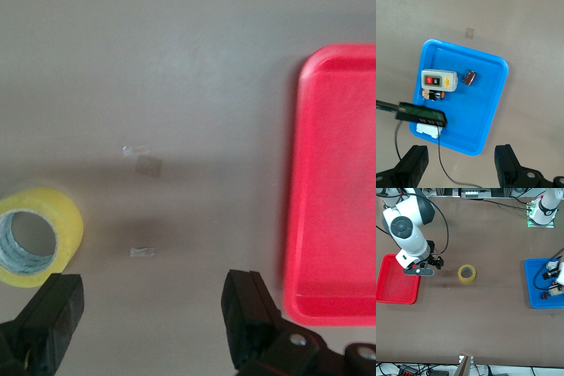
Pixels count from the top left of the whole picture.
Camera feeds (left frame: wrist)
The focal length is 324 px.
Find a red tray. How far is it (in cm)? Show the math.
Position in the image: (308, 185)
Endpoints: (362, 44), (362, 325)
Apparent size = 325 − 44 = 281 px
Actual size ≈ 33.3 cm
Depth = focal length × actual size ÷ apparent size = 324 × 33.3 ÷ 281 = 38.4 cm
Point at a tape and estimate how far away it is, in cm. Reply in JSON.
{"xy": [28, 236], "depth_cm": 40.7}
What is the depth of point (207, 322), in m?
0.43
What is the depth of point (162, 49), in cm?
36.2
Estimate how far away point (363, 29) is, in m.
0.36
